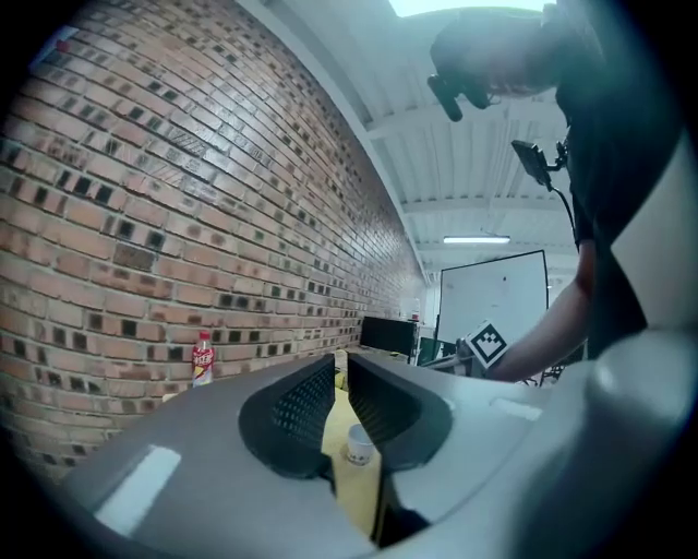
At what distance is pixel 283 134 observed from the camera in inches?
21.64

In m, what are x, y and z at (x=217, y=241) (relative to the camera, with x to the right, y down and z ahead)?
(-0.381, -0.105, 0.410)

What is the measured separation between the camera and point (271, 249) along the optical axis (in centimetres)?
57.6

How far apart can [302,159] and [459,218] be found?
9.734 ft

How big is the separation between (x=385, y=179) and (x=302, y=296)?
1.588 metres

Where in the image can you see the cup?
(360, 444)

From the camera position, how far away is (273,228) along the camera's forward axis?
577 millimetres

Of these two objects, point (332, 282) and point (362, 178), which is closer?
point (332, 282)

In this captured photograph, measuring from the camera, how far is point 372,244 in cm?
136.3

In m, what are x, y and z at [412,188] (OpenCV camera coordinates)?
(0.997, -1.337, 2.199)

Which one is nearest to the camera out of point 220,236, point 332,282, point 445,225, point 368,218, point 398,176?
point 220,236

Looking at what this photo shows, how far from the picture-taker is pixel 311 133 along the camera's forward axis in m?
0.684

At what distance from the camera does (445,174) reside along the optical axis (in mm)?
1777

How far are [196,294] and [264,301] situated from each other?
232 mm

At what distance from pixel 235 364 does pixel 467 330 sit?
1.597 metres

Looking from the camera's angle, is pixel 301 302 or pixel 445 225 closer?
pixel 301 302

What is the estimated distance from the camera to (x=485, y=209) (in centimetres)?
200.5

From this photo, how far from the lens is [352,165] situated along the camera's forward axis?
105.1 centimetres
